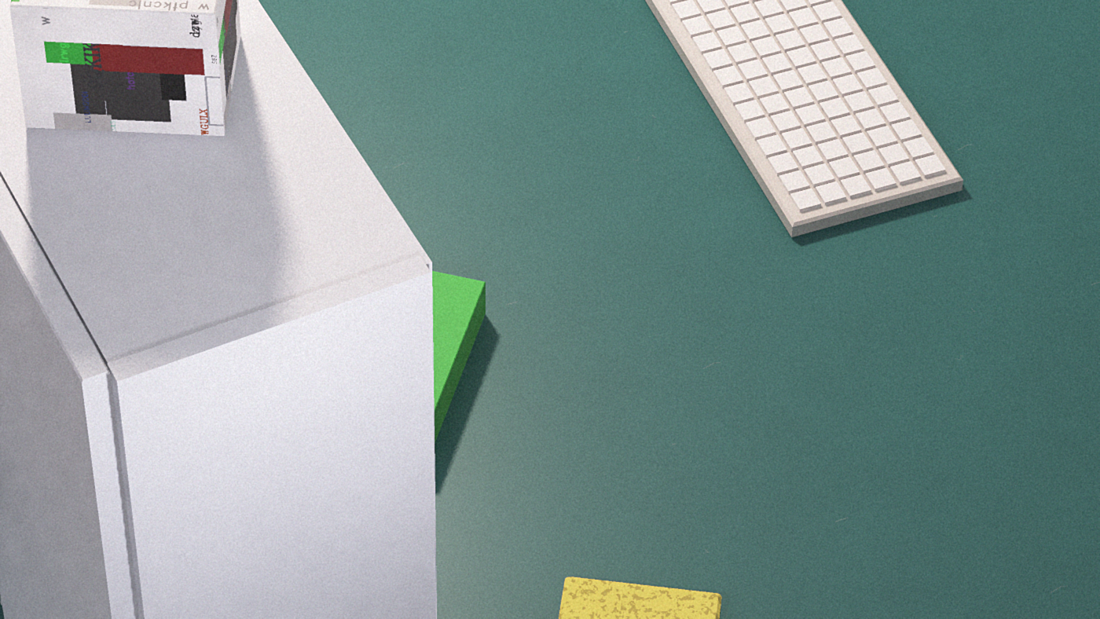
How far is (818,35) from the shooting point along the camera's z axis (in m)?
2.446

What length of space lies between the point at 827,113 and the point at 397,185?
0.308 m

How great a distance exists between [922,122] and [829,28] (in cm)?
11.2

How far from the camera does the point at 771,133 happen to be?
237.6cm

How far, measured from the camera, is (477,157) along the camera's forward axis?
7.803 feet

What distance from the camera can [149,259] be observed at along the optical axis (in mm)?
1607

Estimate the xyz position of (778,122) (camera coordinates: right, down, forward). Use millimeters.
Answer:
(160, -132, 2383)

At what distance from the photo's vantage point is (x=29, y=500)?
5.868 ft

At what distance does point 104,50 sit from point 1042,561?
78.3cm

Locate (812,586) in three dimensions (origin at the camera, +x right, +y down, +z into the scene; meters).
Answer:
(0.164, 0.173, 2.119)

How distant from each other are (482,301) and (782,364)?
204 millimetres

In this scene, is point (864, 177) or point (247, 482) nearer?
point (247, 482)

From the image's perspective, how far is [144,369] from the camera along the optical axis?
1.558 metres

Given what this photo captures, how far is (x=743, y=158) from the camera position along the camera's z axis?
2.377 metres

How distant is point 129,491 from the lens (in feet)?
5.284

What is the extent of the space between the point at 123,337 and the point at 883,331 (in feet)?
2.672

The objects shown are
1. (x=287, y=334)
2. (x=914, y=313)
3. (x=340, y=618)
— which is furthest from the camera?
(x=914, y=313)

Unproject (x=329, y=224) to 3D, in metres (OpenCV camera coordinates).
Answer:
(-0.106, -0.041, 1.625)

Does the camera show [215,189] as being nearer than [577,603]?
Yes

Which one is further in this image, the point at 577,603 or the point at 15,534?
the point at 577,603

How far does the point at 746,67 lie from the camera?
242.2cm

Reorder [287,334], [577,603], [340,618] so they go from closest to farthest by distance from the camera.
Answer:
[287,334] → [340,618] → [577,603]

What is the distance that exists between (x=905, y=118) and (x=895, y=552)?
0.383 m
